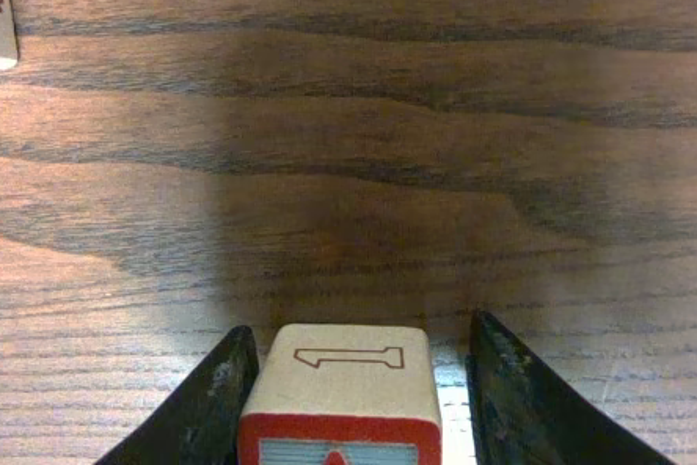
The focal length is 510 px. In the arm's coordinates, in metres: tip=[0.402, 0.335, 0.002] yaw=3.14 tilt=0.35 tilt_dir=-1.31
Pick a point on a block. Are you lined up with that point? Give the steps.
Block: at (343, 402)
Going straight down, the gripper lands at: (348, 367)
Error right in the picture ≈ 0.001 m
Error up in the picture ≈ 0.002 m
Picture right, in the arm's axes = (cos(yaw), sin(yaw)) = (cos(3.14), sin(3.14)) = (-1.000, 0.002)
Picture up, in the arm's axes = (-sin(yaw), cos(yaw)) = (-0.002, -1.000)
Move = error right × picture right + error up × picture up = 0.001 × (-1.000, 0.002) + 0.002 × (-0.002, -1.000) = (-0.001, -0.002) m
Target = tip + move = (0.402, 0.335) + (-0.001, -0.002) = (0.401, 0.333) m
Length of the move = √((-0.001)² + (-0.002)²) = 0.002 m
Lined up (within 0.02 m)? 0.002 < 0.02, so yes
